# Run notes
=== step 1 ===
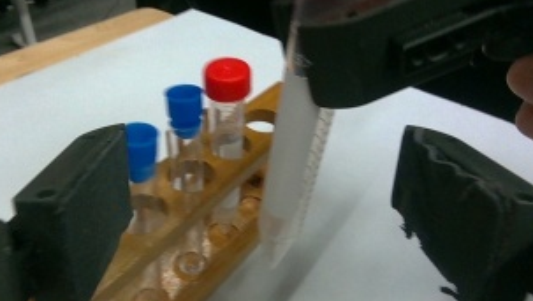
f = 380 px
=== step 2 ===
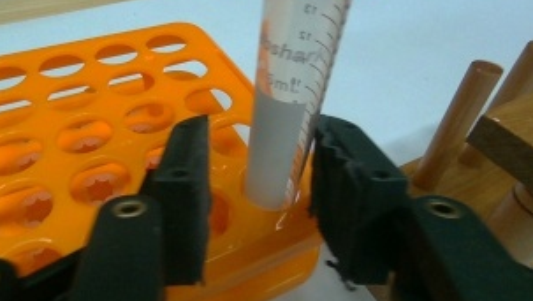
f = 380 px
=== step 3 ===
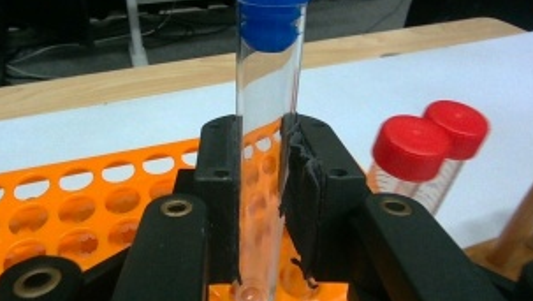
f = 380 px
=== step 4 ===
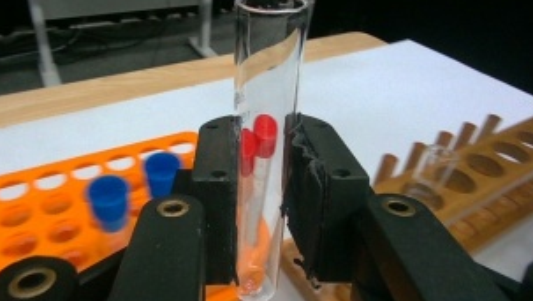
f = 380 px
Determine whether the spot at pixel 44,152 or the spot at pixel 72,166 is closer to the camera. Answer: spot at pixel 72,166
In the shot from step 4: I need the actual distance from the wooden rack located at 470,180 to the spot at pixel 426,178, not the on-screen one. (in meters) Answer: 0.034
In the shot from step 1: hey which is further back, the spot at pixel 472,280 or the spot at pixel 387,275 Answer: spot at pixel 387,275
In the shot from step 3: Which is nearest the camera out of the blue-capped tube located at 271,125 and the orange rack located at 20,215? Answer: blue-capped tube
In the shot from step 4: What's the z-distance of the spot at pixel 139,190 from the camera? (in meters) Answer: 0.235
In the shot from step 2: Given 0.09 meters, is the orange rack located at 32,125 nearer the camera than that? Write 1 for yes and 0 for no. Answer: 0
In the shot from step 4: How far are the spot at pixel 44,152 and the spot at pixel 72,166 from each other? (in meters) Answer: 0.099
